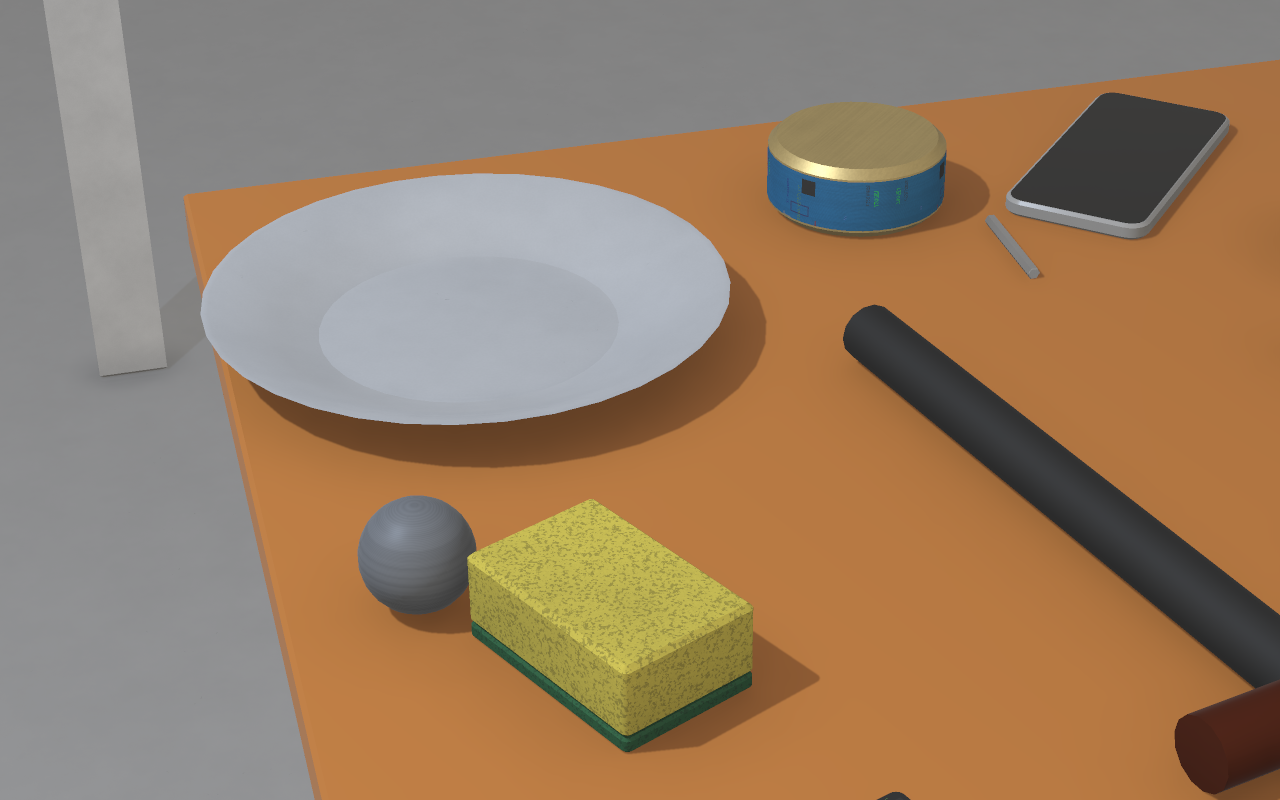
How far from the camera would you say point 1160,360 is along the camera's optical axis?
100.0 centimetres

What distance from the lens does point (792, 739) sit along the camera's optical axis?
2.579 ft

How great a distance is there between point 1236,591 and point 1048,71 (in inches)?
93.05

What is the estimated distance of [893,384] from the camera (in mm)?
965

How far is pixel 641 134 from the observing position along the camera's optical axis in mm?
2942

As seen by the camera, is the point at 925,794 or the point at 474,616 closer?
the point at 925,794

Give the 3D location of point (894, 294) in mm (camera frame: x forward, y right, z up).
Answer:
(1053, 114, 47)

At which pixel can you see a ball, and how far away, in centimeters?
(416,554), 82.3 centimeters

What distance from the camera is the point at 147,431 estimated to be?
234.6cm

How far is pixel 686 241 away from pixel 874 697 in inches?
12.20

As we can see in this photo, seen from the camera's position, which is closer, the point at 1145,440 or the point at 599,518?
the point at 599,518

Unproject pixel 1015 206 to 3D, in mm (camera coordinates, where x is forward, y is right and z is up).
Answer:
(1116, 179, 92)

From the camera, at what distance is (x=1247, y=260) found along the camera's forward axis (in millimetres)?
1077

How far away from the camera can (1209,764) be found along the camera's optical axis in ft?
2.47

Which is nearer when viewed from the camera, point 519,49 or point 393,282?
point 393,282

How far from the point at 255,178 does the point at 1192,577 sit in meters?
2.15

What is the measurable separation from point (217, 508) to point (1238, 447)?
143.9 centimetres

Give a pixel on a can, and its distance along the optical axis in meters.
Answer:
(856, 168), 1.085 meters

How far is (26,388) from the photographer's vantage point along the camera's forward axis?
2.42 metres
